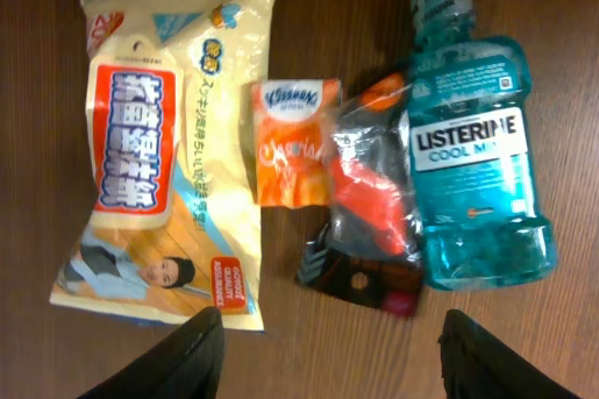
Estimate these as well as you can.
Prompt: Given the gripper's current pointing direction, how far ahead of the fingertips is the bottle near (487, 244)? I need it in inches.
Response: Approximately 3.9 in.

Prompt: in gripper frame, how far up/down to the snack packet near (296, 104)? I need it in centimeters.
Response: Up 2.5 cm.

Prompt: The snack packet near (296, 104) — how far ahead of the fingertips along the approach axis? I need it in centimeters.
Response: Approximately 14.9 cm.

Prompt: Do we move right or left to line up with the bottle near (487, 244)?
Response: Right.

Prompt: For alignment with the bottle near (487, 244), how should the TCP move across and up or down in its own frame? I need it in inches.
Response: Right 3.3 in, down 1.5 in.

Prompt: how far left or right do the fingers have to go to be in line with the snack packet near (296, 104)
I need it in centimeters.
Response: Left 2.1 cm.

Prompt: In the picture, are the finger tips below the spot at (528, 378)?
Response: No.

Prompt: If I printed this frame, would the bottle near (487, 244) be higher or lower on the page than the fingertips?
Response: Higher.

